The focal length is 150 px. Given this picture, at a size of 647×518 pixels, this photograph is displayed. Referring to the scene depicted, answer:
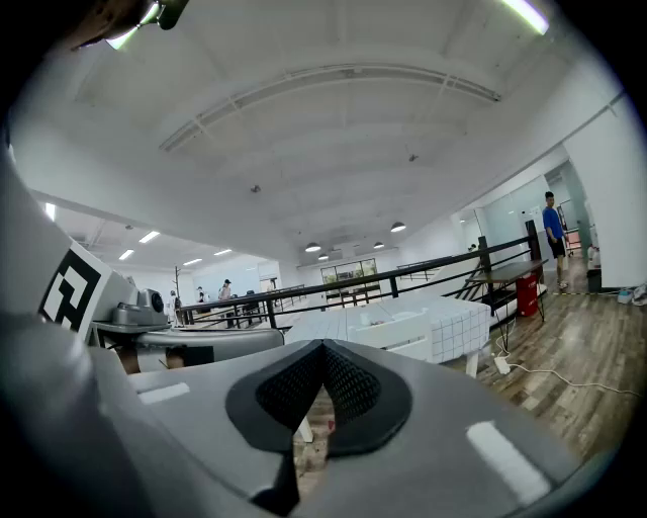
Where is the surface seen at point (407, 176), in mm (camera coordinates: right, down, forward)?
(2277, -2316, 3492)

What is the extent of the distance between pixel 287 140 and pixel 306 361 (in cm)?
311.5

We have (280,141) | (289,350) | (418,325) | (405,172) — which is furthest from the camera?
(405,172)

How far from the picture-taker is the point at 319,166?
114.73 inches

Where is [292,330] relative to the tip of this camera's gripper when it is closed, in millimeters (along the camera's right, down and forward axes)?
(-205, 417, 893)

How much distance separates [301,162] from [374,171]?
5.734 feet

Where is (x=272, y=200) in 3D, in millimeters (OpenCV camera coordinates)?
(-1273, -1546, 3572)

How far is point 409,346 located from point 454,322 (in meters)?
0.268

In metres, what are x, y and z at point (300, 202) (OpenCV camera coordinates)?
(-0.603, -1.597, 3.908)

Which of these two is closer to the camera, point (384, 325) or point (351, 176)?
point (384, 325)

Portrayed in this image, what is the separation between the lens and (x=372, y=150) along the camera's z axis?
266.2 cm

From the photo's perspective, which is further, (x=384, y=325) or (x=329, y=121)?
(x=329, y=121)

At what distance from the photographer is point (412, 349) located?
61.1cm

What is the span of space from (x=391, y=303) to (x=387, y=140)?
10.165 ft

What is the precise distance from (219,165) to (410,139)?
12.377 feet

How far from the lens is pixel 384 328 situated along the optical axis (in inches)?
22.08

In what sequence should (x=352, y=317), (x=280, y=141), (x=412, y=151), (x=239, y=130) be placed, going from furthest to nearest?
1. (x=412, y=151)
2. (x=280, y=141)
3. (x=239, y=130)
4. (x=352, y=317)

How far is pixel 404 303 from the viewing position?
110.7 centimetres

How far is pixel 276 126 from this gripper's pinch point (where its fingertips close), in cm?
297.9

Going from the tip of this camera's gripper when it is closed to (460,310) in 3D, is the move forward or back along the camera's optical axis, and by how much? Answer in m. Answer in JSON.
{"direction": "forward", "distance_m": 0.534}

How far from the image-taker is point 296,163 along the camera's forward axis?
2727 mm

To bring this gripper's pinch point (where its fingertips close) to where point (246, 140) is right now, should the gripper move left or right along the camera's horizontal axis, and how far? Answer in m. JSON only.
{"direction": "left", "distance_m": 1.281}

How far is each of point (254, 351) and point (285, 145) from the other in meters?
3.147

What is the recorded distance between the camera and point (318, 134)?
7.245 feet

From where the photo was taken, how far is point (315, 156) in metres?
2.655

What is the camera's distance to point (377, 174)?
334.4 centimetres

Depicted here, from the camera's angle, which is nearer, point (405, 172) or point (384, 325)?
point (384, 325)
